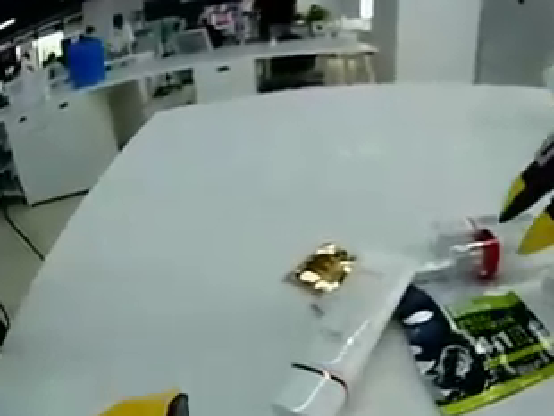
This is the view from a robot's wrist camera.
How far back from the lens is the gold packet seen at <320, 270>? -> About 363 mm from the camera.
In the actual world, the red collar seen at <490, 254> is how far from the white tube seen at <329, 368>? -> It comes to 190 mm.
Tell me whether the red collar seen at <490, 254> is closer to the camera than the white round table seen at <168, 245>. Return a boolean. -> true
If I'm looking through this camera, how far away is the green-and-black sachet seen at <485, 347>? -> 243 mm or so.
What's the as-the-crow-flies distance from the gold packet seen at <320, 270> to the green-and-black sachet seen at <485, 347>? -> ~172 mm
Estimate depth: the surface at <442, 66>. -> Around 2632 mm.
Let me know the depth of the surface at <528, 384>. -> It's roughly 205 mm from the lens.
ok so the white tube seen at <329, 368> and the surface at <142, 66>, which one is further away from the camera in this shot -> I think the surface at <142, 66>.
